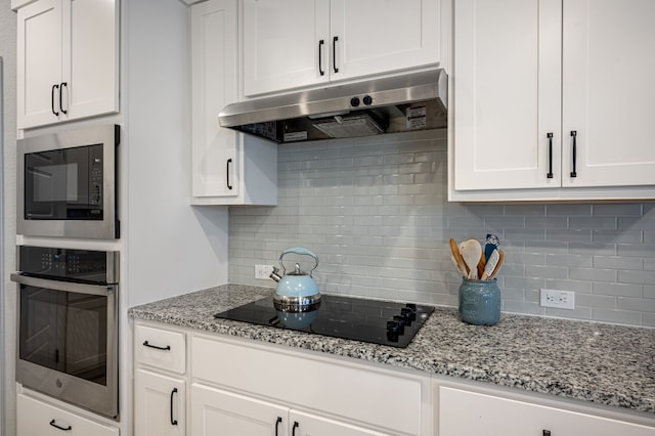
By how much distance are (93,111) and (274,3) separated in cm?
97

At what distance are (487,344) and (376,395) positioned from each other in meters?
0.41

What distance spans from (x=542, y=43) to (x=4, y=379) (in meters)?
3.12

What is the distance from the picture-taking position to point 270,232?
2.17 meters

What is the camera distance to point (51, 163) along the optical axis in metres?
1.83

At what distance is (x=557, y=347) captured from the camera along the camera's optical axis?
3.99ft

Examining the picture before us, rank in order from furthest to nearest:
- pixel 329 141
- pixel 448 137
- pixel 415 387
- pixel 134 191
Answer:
1. pixel 329 141
2. pixel 134 191
3. pixel 448 137
4. pixel 415 387

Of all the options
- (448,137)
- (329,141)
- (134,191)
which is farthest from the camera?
(329,141)

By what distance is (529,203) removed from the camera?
1529 mm

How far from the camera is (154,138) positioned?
1798 mm

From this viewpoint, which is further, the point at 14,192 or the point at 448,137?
the point at 14,192

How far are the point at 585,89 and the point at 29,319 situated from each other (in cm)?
271

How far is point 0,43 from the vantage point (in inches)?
84.7

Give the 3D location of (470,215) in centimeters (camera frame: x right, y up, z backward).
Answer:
(65, 1, -168)

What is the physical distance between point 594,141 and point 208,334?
5.14 feet

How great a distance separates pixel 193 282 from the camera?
2.03 metres

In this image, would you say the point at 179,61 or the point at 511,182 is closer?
the point at 511,182

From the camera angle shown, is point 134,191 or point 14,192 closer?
point 134,191

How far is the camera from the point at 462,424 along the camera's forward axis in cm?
109

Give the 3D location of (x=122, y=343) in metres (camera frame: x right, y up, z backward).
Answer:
(-0.93, -0.57, -1.68)

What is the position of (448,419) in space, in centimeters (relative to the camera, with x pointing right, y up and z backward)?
(36, -60, -110)

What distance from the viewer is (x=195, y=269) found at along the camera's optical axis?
2.05 m

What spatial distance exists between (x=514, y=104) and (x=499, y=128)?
0.30ft
